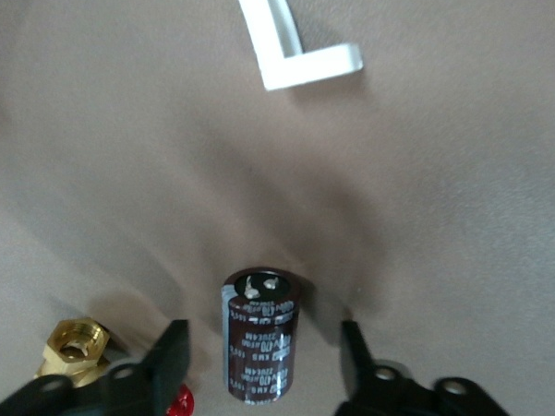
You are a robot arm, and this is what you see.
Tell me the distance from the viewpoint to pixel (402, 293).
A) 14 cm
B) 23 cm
A

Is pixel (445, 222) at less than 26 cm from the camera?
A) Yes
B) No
A

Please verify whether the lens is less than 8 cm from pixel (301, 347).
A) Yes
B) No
B

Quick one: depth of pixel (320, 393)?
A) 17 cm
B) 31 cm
A

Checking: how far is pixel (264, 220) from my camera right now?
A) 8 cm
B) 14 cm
B

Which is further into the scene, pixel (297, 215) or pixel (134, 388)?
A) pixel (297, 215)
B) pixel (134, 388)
A

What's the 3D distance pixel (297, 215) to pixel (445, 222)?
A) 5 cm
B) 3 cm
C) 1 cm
A

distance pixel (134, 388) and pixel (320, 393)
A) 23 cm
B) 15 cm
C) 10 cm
C

